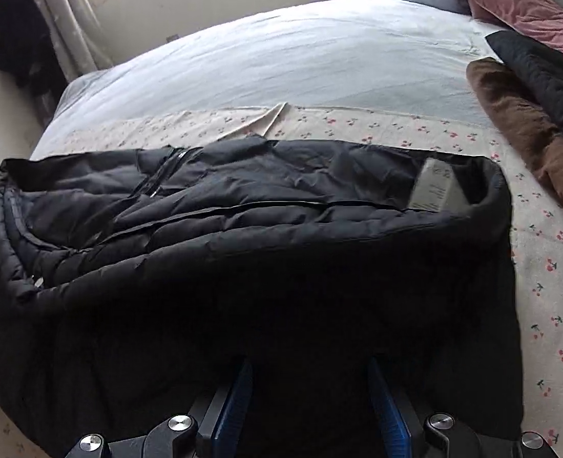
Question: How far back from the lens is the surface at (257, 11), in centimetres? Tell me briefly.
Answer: The depth at the surface at (257, 11) is 196.7 centimeters.

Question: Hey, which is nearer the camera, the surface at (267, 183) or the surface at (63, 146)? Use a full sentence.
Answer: Of the surface at (267, 183) and the surface at (63, 146), the lower depth value goes to the surface at (267, 183).

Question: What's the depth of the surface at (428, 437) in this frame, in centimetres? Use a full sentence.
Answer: The surface at (428, 437) appears at a camera distance of 6.3 centimeters.

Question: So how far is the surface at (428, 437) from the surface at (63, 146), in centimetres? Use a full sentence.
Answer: From the surface at (428, 437) to the surface at (63, 146) it is 84.5 centimeters.

